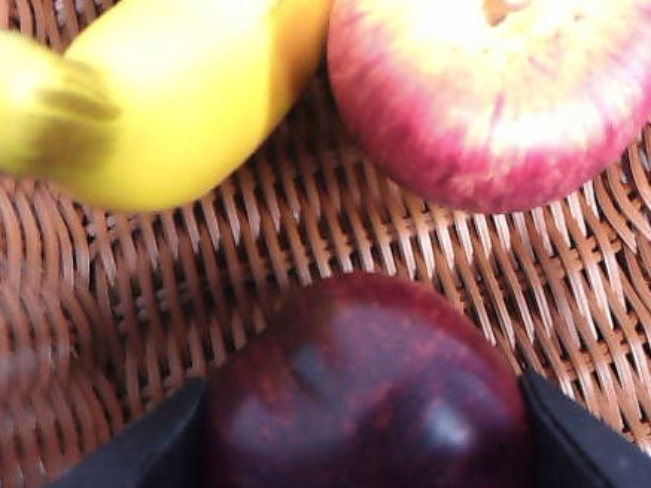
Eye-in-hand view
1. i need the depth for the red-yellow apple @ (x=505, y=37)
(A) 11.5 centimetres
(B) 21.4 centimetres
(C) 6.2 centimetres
A
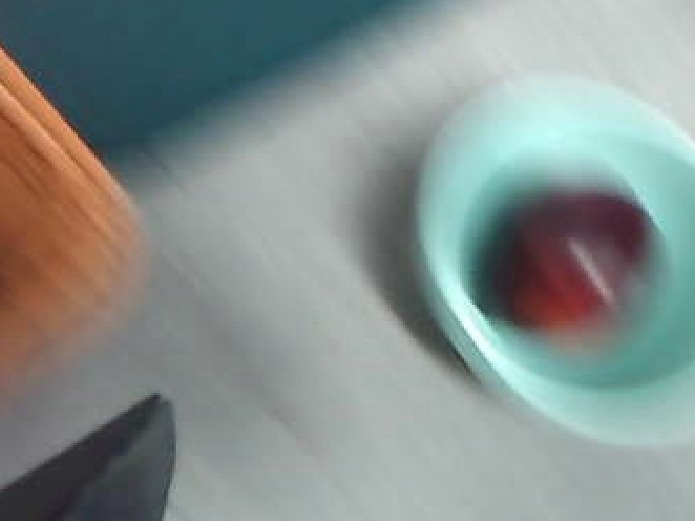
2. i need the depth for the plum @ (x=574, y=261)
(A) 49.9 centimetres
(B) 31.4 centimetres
B
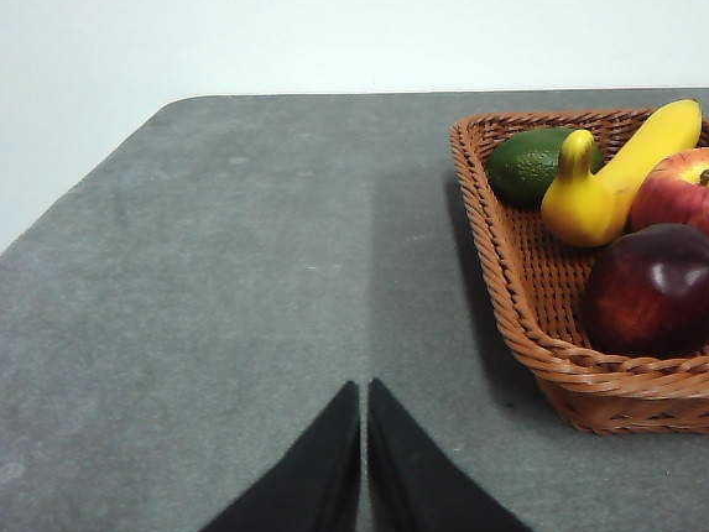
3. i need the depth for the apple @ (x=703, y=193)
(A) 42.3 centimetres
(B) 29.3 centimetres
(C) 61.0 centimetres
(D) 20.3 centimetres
B
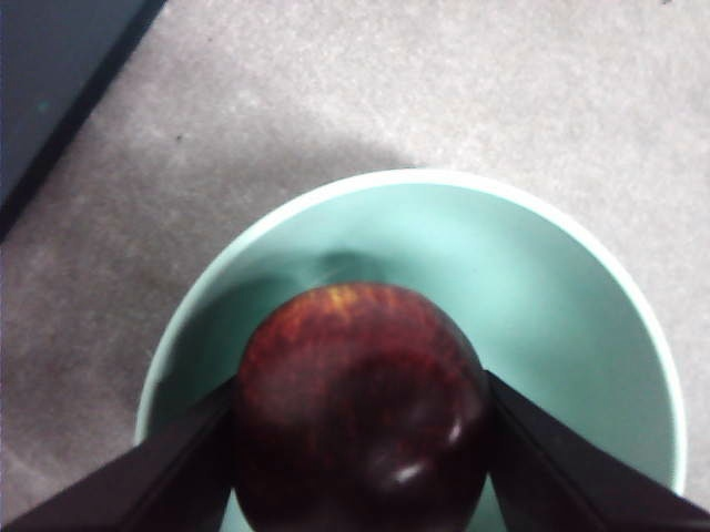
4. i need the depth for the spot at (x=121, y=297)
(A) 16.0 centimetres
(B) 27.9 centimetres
A
